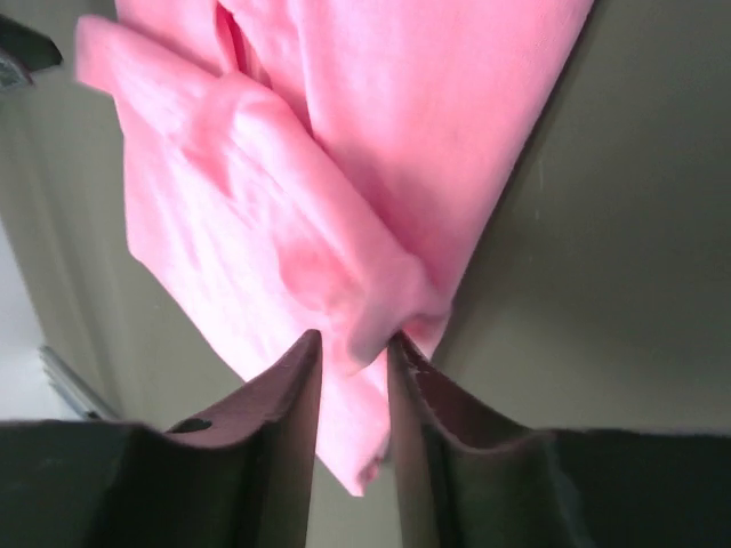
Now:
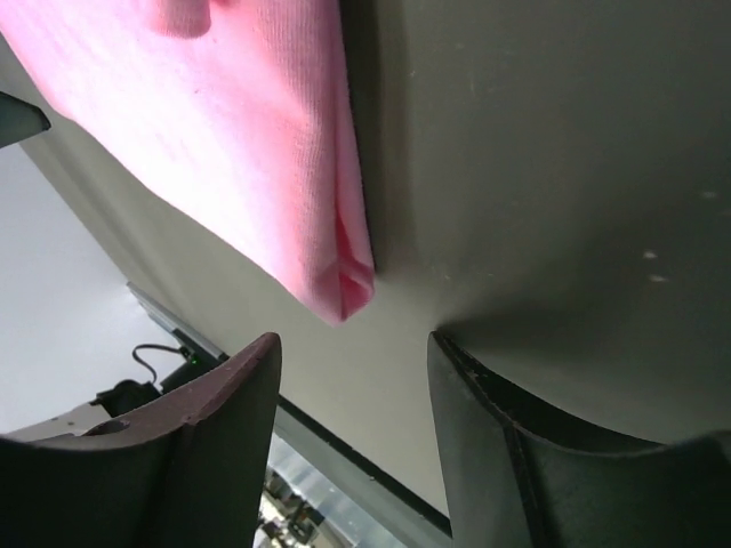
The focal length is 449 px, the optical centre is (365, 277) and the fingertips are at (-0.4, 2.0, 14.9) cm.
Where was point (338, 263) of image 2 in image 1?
[371, 463]
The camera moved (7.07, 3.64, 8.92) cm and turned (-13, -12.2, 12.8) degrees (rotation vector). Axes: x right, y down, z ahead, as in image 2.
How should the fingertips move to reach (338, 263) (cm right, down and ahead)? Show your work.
In image 1: (371, 463)
Lens distortion: small
Corrected for the turn = (371, 463) rotated by (13, 12.2, -12.8) degrees = (494, 341)
Shift in x = 494 - 338 = 156 px
Pixels from centre = 494 - 365 = 129 px
Depth = (focal length × move right - pixels from centre × move ahead) / shift = (449 × 7.07 - 129 × 8.92) / 156 = (3174.43 - 1150.68) / 156 = 2023.75 / 156 = 13.0 cm
Right of the camera = (x - centre x) × depth / focal length = (338 - 365) × 13.0 / 449 = -0.8 cm
Down from the camera = (y - centre y) × depth / focal length = (263 - 277) × 13.0 / 449 = -0.4 cm
Offset = (right, down, depth) - fingertips = (-0.8, -0.4, 13.0) - (-0.4, 2.0, 14.9) = (-0.4, -2.4, -1.9) cm
If I closed now, would that point be between the fingertips? no
